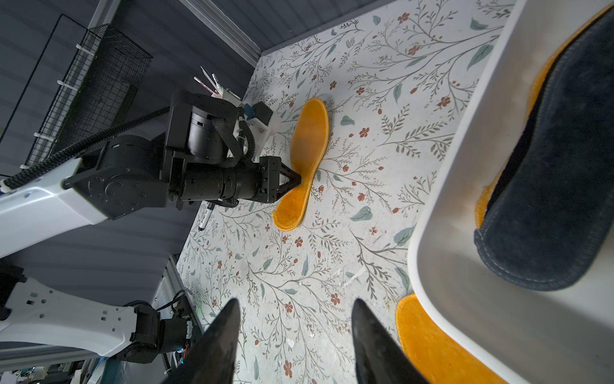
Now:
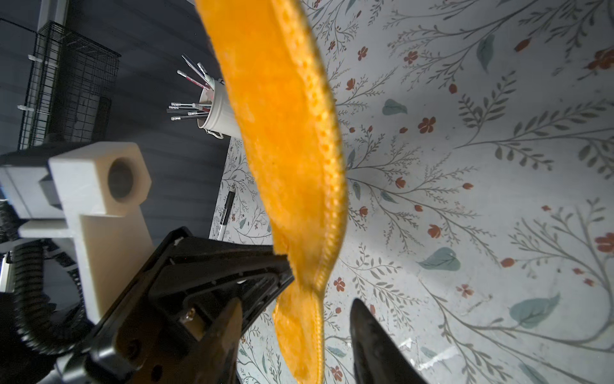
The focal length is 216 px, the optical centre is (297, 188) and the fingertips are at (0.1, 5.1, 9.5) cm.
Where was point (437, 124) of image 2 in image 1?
[370, 132]
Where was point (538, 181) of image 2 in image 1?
[413, 164]
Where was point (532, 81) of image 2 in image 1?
[416, 110]
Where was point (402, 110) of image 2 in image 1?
[352, 123]
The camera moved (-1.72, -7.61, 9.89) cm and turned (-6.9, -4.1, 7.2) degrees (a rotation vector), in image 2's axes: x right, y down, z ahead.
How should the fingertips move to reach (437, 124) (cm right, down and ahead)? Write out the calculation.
Match in image 1: (370, 132)
Lens distortion: small
Without the rotation = (370, 132) rotated by (6.9, 4.1, -7.2) degrees = (381, 91)
Parallax in x = 381 − 437 = -56 px
Pixels from centre = 381 − 297 = 84 px
Depth = (focal length × move right − pixels from centre × move ahead) ÷ parallax = (216 × (-1.72) − 84 × 9.89) ÷ (-56) = (-371.52 − 830.76) ÷ (-56) = -1202.28 ÷ (-56) = 21.5 cm
Right of the camera ≈ 14.1 cm
Down from the camera ≈ -5.9 cm
From the fingertips = (right, down, depth) − fingertips = (14.1, -5.9, 21.5) − (0.1, 5.1, 9.5) = (14.0, -11.0, 12.0) cm
Between the fingers? no
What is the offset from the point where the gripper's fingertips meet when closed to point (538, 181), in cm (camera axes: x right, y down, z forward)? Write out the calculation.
Match in image 1: (413, 164)
Lens distortion: small
Without the rotation = (413, 164) rotated by (6.9, 4.1, -7.2) degrees = (431, 119)
Parallax in x = 431 − 538 = -107 px
Pixels from centre = 431 − 297 = 134 px
Depth = (focal length × move right − pixels from centre × move ahead) ÷ parallax = (216 × (-1.72) − 134 × 9.89) ÷ (-107) = (-371.52 − 1325.26) ÷ (-107) = -1696.78 ÷ (-107) = 15.9 cm
Right of the camera = (x − centre x) × depth ÷ focal length = (538 − 297) × 15.9 ÷ 216 = 17.7 cm
Down from the camera = (y − centre y) × depth ÷ focal length = (181 − 188) × 15.9 ÷ 216 = -0.5 cm
From the fingertips = (right, down, depth) − fingertips = (17.7, -0.5, 15.9) − (0.1, 5.1, 9.5) = (17.6, -5.6, 6.4) cm
Between the fingers? no
